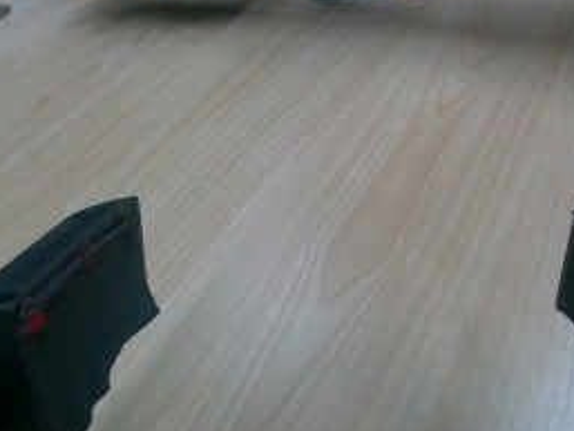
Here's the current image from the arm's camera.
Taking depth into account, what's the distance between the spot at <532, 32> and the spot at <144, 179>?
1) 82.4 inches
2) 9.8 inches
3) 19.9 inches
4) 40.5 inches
2)
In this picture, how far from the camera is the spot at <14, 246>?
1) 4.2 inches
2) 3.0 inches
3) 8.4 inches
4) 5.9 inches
3)
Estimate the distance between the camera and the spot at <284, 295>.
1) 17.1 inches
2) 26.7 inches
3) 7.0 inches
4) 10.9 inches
3)
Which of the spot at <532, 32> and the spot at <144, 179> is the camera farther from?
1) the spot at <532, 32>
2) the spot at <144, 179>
1)
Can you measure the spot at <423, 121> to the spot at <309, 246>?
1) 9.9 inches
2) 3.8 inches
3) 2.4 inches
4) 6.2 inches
2)
